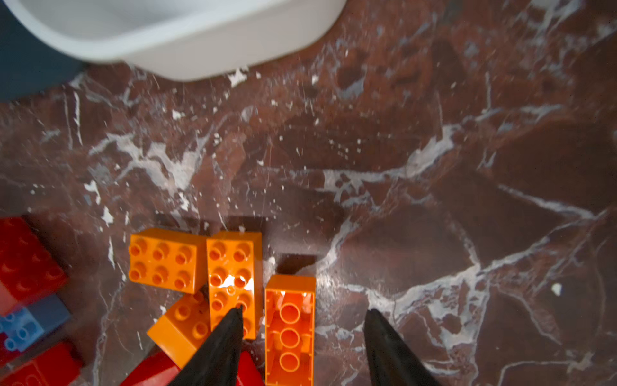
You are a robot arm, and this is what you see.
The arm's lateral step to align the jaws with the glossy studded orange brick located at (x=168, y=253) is 87 mm left.
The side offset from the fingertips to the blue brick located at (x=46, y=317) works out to 199 mm left.
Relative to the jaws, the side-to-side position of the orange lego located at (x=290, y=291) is 5 mm left.
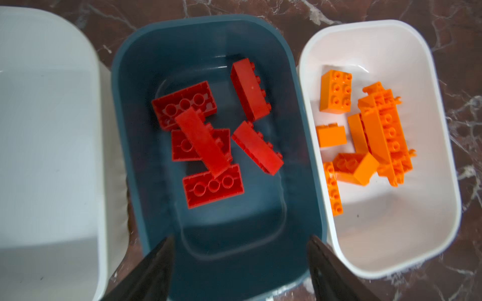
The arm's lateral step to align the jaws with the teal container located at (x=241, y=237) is 4 mm right.
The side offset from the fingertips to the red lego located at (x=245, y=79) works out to 8 mm right.
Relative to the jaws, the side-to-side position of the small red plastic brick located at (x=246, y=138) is 10 mm right.
